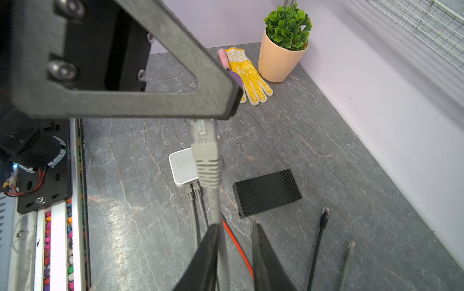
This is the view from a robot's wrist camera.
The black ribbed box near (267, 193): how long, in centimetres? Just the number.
14.3
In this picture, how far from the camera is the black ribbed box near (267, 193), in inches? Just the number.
13.8
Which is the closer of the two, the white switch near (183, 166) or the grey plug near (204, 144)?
grey plug
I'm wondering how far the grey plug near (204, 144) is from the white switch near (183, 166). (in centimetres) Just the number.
29.7
